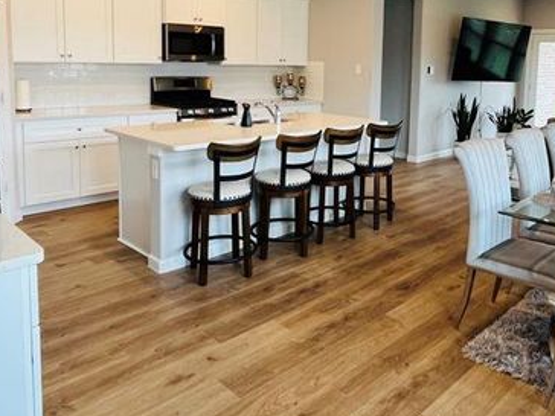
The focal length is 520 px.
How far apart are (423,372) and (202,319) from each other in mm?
1208

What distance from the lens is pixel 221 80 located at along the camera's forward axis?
20.5 feet

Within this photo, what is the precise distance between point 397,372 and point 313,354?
414 mm

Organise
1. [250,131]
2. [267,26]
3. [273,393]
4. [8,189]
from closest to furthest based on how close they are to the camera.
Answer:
[273,393], [250,131], [8,189], [267,26]

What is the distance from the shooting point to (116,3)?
4.97 m

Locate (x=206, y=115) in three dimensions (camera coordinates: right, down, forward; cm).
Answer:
(-70, -98, 541)

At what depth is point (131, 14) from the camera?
508cm

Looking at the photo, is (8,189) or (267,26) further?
(267,26)

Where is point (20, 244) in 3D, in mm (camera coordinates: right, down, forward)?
(-719, 83, 1653)

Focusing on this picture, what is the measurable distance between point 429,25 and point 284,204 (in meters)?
3.90

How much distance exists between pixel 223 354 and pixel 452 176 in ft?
14.4

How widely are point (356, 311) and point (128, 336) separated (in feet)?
3.93

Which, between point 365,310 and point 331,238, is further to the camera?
point 331,238

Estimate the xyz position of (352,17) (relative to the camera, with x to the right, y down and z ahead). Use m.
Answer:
(0.93, -2.34, 6.02)

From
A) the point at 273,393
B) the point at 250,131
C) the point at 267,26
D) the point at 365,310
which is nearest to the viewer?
the point at 273,393

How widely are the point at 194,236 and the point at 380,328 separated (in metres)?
1.37

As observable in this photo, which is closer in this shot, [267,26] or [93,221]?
[93,221]

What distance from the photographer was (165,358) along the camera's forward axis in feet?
8.92

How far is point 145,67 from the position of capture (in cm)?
566

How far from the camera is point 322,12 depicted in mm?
6410

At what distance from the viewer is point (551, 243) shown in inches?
110

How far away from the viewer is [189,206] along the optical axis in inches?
144

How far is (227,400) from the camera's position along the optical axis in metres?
2.42
